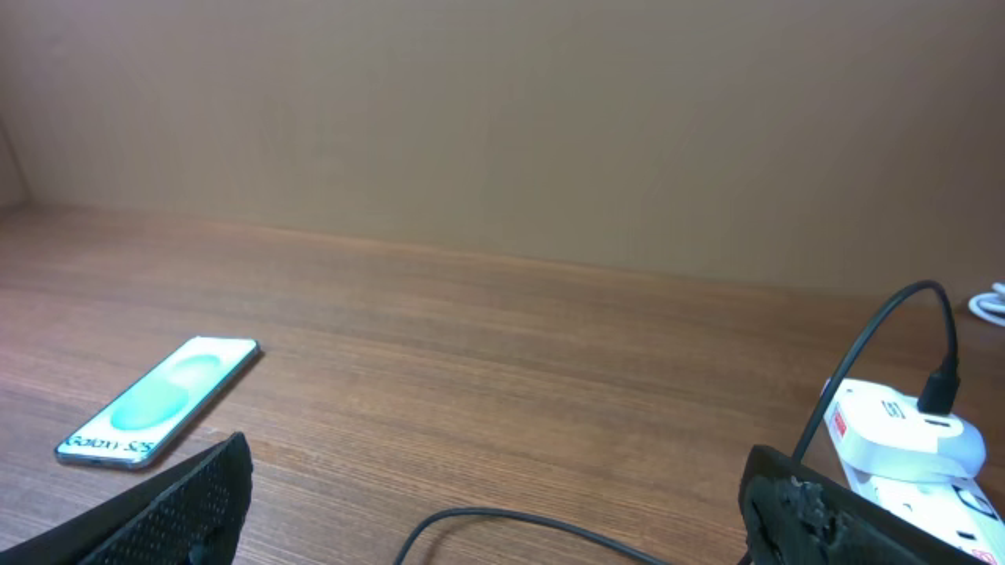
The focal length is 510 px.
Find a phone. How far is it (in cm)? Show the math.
Pixel: (123, 437)
Edges: (92, 464), (243, 339)
Apparent size = √((243 − 92)² + (464 − 339)²) = 196 px
True size ≈ 14.2 cm
Distance = focal length × true size ÷ apparent size = 510 × 14.2 ÷ 196 = 36.9 cm
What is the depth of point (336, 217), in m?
0.702
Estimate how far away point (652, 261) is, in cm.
60.4
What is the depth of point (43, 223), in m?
0.743
